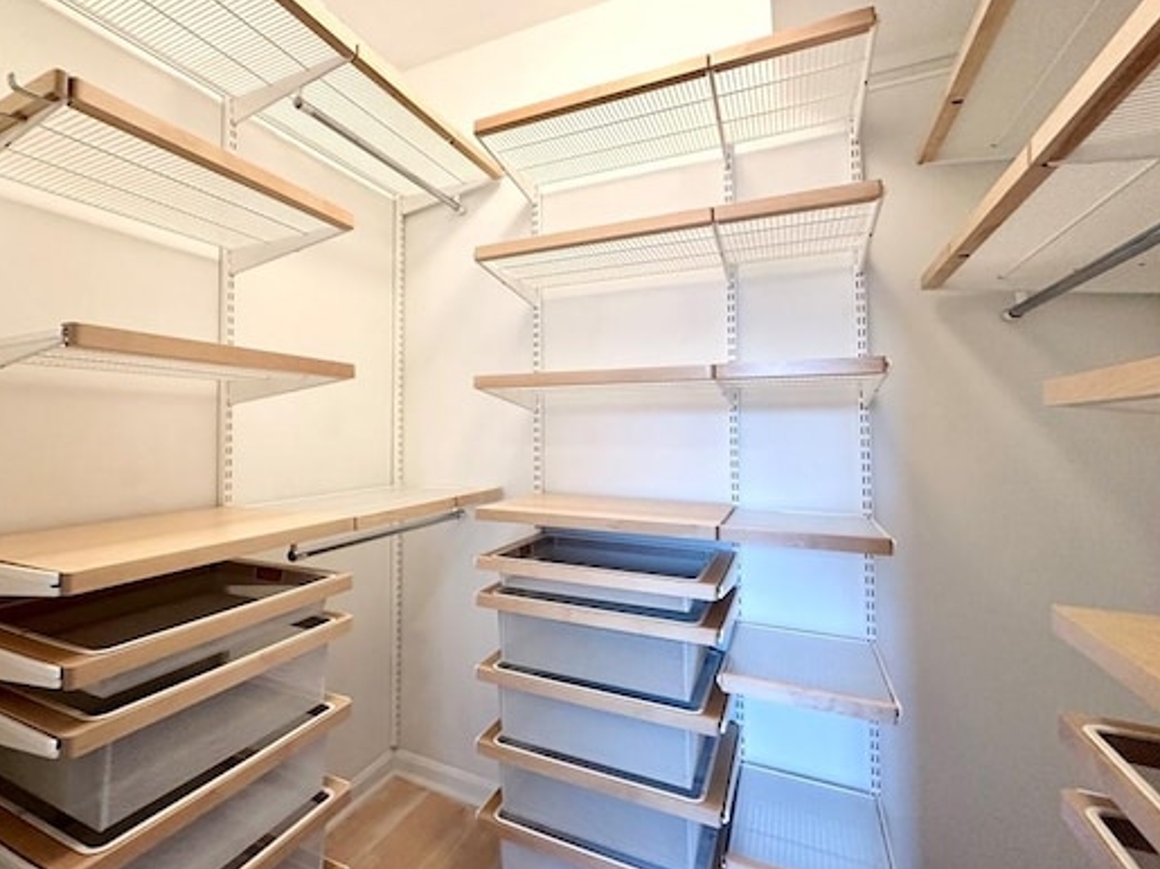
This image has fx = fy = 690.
**Can you tell how far the vertical metal standard track at pixel <399, 473> is from the camera, in meters?**
about 2.020m

**What's the distance to the white ventilated wire shelving at pixel <134, 169> from the camera position, in meters?**
about 1.118m

**Looking at this photo, what's the depth of the wire shelf at pixel <138, 359>, in meters?**
about 1.033m

